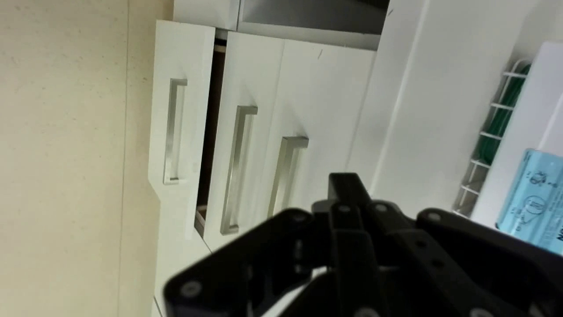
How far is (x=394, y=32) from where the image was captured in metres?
0.292

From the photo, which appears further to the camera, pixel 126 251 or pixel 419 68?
pixel 126 251

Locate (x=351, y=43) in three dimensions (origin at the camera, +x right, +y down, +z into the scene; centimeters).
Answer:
(8.3, -14.3, 39.6)

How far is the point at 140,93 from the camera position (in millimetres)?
1002

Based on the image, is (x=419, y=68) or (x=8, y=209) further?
(x=8, y=209)

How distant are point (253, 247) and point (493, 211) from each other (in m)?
0.370

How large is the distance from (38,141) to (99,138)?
0.147m

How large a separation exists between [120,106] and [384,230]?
1.039 m

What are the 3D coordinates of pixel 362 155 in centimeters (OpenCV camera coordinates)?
(7.9, -0.5, 32.6)

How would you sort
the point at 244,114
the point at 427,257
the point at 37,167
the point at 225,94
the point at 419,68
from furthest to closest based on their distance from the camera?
the point at 37,167, the point at 225,94, the point at 244,114, the point at 419,68, the point at 427,257

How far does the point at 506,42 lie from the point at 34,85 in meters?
1.026

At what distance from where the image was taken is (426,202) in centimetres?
38.8

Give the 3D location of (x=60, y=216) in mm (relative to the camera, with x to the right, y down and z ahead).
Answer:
(-696, 176, 1009)

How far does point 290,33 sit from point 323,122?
0.167m

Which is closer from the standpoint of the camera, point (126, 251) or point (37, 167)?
point (37, 167)

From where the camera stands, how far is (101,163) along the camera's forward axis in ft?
3.330

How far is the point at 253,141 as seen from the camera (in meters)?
0.573

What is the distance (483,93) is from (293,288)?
353 mm

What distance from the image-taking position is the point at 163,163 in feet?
2.816

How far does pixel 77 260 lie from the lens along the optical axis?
109.5 centimetres

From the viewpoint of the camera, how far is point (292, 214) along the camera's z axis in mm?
119

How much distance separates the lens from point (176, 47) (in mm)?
768

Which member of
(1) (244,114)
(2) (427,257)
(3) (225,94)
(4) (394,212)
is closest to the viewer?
(2) (427,257)
